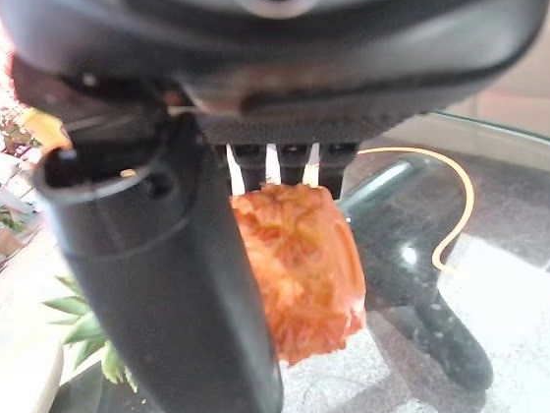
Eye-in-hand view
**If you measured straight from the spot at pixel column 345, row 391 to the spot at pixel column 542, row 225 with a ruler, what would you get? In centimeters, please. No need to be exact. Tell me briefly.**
Looks like 15 centimeters.

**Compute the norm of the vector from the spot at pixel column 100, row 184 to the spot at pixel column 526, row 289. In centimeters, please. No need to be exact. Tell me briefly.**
20 centimeters

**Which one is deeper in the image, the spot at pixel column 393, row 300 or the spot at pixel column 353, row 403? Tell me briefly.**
Looks like the spot at pixel column 393, row 300.

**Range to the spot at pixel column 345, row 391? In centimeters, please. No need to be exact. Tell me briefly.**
Roughly 16 centimeters from the viewpoint.

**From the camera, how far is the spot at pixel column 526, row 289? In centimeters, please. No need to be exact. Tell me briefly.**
16 centimeters or so.

